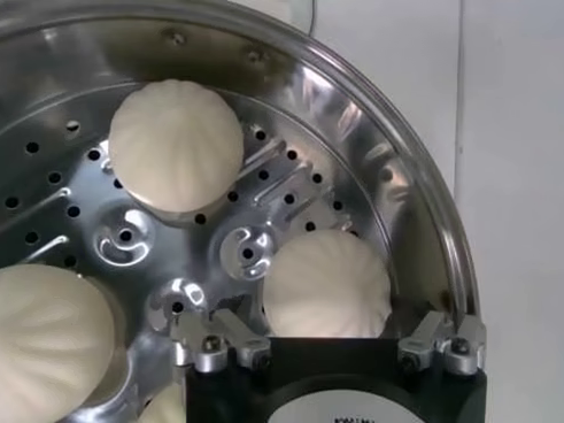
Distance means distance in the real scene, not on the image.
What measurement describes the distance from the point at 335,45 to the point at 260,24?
0.295m

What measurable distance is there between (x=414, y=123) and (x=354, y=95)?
286 millimetres

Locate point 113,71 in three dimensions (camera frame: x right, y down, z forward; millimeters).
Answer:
(-100, -83, 230)

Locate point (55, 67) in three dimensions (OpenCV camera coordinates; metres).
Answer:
(-0.122, -0.078, 0.211)

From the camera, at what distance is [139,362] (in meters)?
0.213

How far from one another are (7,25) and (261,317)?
19.2 cm

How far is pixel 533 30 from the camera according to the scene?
52.0cm

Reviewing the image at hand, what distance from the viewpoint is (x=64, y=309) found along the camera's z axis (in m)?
0.179

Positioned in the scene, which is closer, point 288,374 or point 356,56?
point 288,374

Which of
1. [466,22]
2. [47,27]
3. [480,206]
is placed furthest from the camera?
[466,22]

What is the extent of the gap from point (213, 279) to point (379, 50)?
0.377 m

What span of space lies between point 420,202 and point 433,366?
3.45 inches

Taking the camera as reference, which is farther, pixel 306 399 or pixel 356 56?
pixel 356 56

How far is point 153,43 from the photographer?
0.210 m

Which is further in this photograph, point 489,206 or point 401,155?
point 489,206

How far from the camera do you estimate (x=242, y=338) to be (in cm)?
15.7

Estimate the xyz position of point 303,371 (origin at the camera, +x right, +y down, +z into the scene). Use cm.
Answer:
(0.8, 6.1, 14.2)

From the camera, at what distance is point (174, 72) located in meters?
0.238

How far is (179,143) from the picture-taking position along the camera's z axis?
19.7cm

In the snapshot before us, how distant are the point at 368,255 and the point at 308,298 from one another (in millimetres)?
44

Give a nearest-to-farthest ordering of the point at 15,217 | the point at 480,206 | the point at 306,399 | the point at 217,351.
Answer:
the point at 306,399
the point at 217,351
the point at 15,217
the point at 480,206

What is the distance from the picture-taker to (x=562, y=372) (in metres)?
0.410

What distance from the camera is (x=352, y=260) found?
204 millimetres
